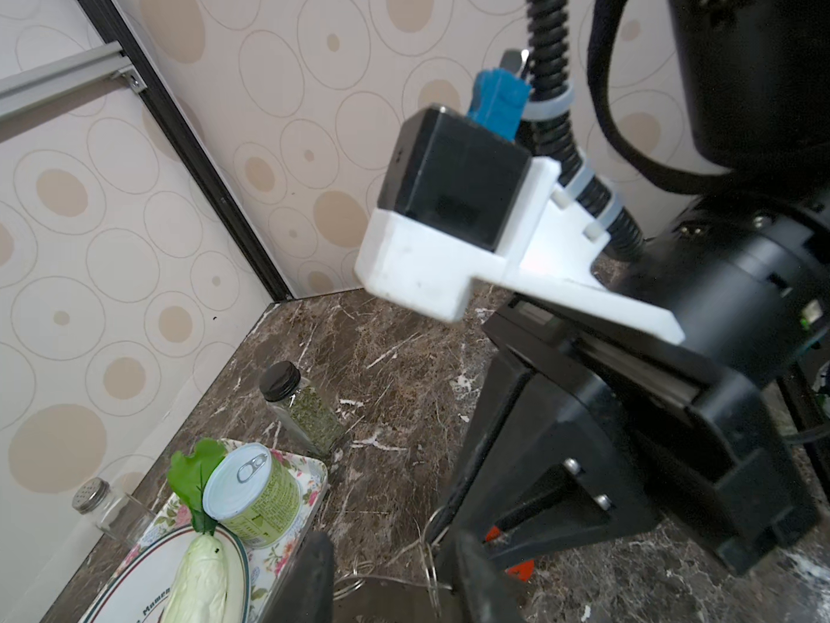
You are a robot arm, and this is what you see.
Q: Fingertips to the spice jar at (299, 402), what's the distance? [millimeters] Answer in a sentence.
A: From the end effector fingertips to the spice jar at (299, 402) it is 327 millimetres.
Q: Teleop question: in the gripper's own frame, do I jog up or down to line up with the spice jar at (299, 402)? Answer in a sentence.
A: In gripper coordinates, pointing straight at the spice jar at (299, 402) requires the gripper to move down.
